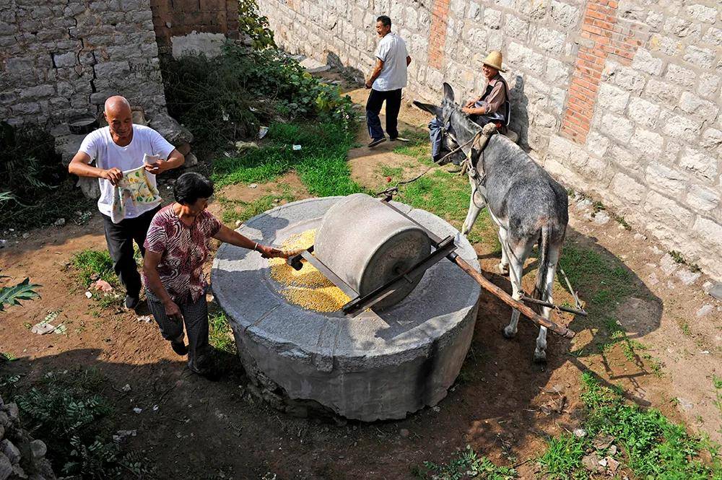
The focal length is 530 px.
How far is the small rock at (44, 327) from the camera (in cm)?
478.5
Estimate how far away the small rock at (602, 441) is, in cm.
385.0
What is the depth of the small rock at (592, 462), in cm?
372.3
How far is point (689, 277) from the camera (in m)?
5.35
